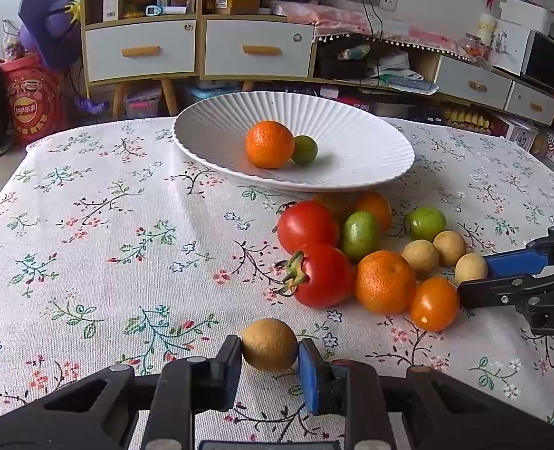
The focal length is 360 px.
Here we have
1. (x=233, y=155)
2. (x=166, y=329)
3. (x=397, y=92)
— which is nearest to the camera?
(x=166, y=329)

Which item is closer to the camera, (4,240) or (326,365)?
(326,365)

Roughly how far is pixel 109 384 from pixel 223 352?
0.169 feet

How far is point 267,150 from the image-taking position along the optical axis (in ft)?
0.916

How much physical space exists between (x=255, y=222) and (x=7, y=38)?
1277 mm

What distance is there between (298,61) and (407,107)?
0.506m

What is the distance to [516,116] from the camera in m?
1.437

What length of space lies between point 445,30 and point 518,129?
593mm

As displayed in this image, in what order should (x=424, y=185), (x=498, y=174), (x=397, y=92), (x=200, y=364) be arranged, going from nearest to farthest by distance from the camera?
(x=200, y=364)
(x=424, y=185)
(x=498, y=174)
(x=397, y=92)

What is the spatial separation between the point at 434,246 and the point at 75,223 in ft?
0.846

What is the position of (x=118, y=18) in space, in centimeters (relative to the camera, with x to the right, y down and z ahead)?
(-48.1, -65.9, 88.9)

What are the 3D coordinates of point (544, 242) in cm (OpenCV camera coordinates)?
(17.2, 0.6, 18.0)

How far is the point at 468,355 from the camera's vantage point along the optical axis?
0.172 m

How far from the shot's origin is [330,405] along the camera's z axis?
0.317ft

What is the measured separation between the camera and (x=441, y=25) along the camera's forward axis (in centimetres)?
132.1

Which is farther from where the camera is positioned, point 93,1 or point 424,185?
point 93,1

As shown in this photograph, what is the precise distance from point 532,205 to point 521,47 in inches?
56.24

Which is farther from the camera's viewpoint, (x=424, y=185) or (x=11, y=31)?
(x=11, y=31)

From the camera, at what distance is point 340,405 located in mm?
97

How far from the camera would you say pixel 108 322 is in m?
0.167

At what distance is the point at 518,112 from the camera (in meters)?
1.387

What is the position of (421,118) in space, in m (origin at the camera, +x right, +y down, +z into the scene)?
(0.583, -0.444, 1.315)

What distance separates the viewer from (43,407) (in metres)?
0.060
